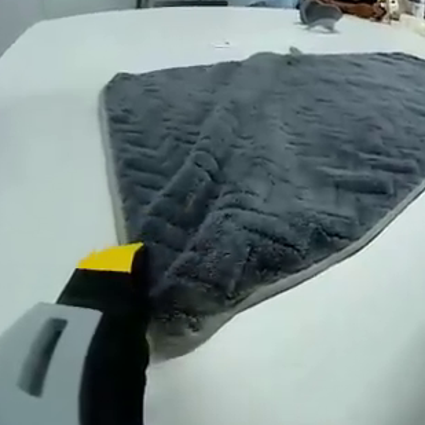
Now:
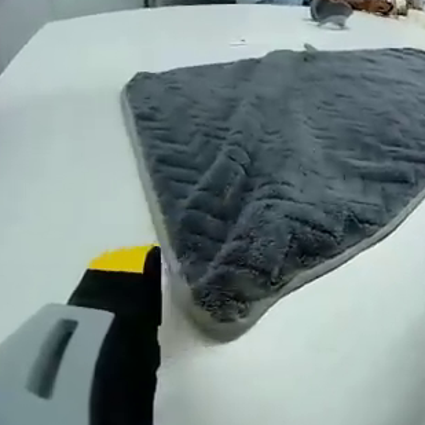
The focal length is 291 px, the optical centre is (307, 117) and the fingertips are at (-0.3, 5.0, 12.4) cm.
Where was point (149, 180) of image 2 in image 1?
[115, 184]
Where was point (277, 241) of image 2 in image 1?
[233, 254]
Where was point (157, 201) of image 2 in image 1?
[121, 206]
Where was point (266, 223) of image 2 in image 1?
[222, 234]
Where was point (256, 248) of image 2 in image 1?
[209, 260]
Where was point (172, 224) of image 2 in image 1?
[133, 231]
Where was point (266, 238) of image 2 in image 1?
[221, 250]
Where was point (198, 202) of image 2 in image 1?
[160, 209]
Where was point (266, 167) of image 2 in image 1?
[232, 174]
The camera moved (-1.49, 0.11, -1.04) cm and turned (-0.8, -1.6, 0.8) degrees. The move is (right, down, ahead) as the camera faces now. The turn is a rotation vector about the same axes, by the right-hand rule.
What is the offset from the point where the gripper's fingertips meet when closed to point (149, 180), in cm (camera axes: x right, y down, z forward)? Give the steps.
In image 1: (115, 184)
Lens distortion: too large to triangulate
Estimated depth: about 17.5 cm
Right of the camera: about -10.8 cm
Down from the camera: about 4.4 cm
Offset = (right, down, depth) - fingertips = (-10.8, 4.4, 17.5) - (-0.3, 5.0, 12.4) = (-10.5, -0.6, 5.1) cm
Between the fingers? no
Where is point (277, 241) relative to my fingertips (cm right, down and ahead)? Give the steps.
In image 1: (233, 254)
Lens distortion: too large to triangulate
Estimated depth: about 13.2 cm
Right of the camera: about -1.5 cm
Down from the camera: about 6.1 cm
Offset = (right, down, depth) - fingertips = (-1.5, 6.1, 13.2) - (-0.3, 5.0, 12.4) = (-1.2, 1.1, 0.8) cm
Between the fingers? maybe
